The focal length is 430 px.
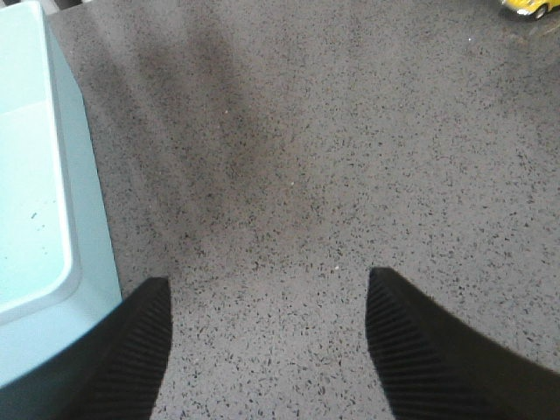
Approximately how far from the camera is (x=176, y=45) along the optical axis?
50.4 centimetres

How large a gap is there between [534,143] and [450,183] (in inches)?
3.38

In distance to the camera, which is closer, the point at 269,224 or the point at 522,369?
the point at 522,369

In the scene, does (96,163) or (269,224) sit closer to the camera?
(269,224)

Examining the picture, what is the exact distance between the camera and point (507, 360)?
0.238 feet

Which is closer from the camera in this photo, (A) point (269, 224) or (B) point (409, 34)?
(A) point (269, 224)

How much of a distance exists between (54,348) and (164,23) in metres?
0.408

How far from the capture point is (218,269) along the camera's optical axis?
1.065 ft

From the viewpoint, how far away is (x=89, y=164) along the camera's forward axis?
36.5 centimetres

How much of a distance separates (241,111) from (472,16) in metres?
0.286

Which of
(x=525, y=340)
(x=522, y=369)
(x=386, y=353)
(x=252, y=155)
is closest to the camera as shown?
(x=522, y=369)

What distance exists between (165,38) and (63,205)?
32.9 cm

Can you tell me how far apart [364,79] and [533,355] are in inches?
11.07

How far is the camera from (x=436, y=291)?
0.296 meters

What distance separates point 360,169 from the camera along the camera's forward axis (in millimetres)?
367

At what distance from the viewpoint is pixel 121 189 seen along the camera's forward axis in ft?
1.254

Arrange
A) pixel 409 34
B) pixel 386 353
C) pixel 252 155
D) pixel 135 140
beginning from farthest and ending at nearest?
pixel 409 34, pixel 135 140, pixel 252 155, pixel 386 353

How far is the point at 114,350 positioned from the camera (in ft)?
0.261

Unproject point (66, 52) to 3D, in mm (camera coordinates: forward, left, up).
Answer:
(521, 258, 167)

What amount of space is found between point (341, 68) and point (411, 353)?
39.6 centimetres

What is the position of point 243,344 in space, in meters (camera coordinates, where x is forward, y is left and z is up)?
(0.289, 0.025, -0.103)

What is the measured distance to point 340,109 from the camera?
41.2cm

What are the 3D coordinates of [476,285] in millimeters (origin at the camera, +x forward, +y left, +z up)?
(296, -134, -65)
